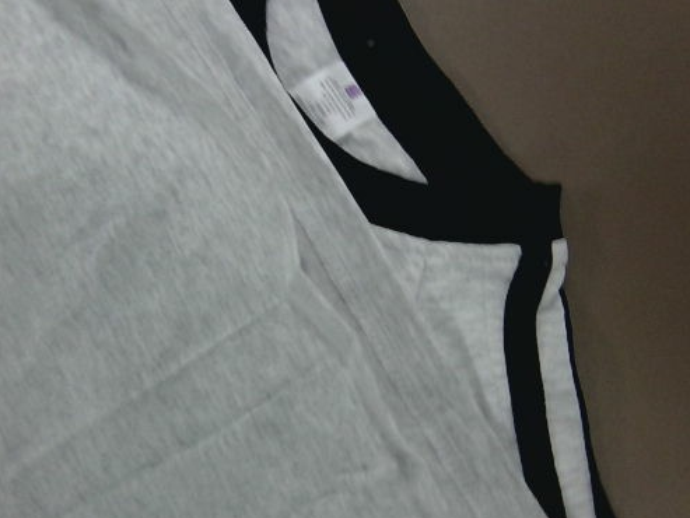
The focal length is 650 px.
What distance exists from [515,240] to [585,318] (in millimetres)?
38

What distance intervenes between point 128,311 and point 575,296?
0.16 meters

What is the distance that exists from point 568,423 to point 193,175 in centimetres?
16.2

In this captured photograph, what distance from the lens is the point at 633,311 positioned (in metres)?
0.24

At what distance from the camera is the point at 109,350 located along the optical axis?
0.24m

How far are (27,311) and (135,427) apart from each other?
5.9cm

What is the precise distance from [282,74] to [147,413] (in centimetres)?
13.5

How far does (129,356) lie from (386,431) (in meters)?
0.10

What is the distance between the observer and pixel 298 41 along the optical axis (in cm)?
24.6

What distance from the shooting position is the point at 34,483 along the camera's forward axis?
0.23 meters

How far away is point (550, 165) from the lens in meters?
0.24

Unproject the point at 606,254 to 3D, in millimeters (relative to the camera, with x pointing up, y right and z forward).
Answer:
(2, 96, 238)

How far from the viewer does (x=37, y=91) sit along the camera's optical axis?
0.808 ft

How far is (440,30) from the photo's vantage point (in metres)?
0.25

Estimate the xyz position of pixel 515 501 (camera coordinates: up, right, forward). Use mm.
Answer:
(-85, 60, 228)

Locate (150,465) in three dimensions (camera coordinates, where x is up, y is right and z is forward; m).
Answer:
(-0.074, -0.070, 0.233)

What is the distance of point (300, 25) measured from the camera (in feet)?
0.81

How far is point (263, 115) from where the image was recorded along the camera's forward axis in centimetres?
24.2
